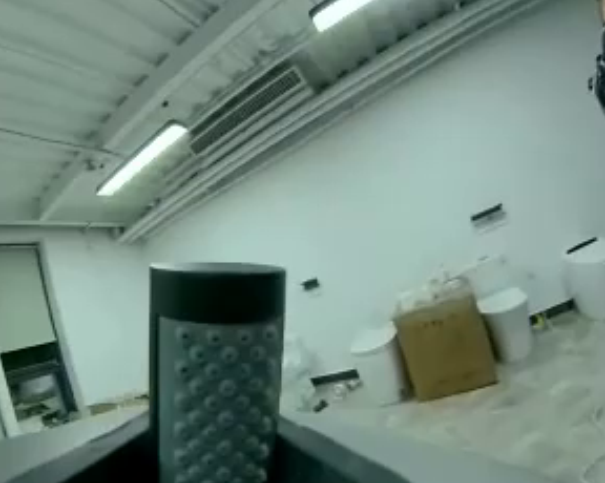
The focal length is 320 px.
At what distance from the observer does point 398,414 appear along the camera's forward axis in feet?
6.928

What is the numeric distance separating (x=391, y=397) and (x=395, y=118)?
243.3 centimetres

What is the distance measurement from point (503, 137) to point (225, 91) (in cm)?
247.4

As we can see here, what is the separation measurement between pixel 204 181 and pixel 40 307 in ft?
7.828

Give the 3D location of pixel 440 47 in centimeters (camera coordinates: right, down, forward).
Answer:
(134.3, -175.1, 270.6)

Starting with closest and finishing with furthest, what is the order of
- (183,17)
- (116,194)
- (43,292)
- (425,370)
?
(183,17)
(425,370)
(43,292)
(116,194)

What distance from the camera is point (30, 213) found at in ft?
8.563

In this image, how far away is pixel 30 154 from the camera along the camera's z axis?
6.683 ft

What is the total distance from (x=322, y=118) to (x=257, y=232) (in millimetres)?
1410

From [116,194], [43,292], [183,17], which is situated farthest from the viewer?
[116,194]

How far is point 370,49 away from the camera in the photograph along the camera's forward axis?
2.955m

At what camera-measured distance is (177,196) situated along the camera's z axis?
134.22 inches

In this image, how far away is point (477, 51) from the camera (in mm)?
2717

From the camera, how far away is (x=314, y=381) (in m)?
3.326

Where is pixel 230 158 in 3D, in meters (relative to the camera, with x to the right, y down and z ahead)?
(-0.721, -0.863, 3.152)

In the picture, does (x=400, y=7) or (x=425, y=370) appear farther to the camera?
(x=400, y=7)

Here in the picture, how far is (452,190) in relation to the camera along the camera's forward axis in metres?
2.863

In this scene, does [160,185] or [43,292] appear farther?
[160,185]

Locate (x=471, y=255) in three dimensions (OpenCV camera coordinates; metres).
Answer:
(1.512, 0.116, 2.821)

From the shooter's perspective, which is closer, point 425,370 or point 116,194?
point 425,370

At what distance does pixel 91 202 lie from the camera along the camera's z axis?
3.260 meters

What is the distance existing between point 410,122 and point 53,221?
3941 mm

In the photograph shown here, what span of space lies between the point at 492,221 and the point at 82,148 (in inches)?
138.12
